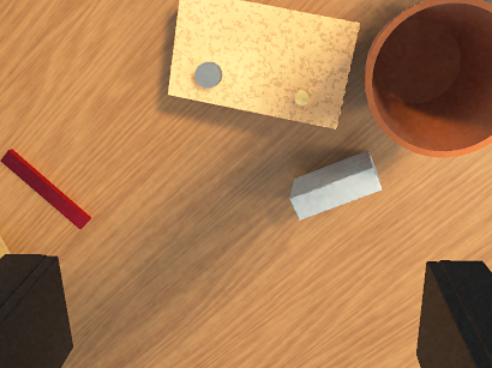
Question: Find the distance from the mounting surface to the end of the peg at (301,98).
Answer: 0.9 centimeters

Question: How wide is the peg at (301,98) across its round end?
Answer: 1.1 centimeters

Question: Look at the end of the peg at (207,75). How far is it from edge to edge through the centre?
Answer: 2.0 centimeters

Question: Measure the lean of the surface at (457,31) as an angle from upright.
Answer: 8 deg

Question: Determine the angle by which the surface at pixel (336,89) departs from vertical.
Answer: 90 deg

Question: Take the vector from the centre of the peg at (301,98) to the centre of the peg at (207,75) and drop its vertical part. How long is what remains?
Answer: 7.5 centimeters

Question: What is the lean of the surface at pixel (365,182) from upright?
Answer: 90 deg

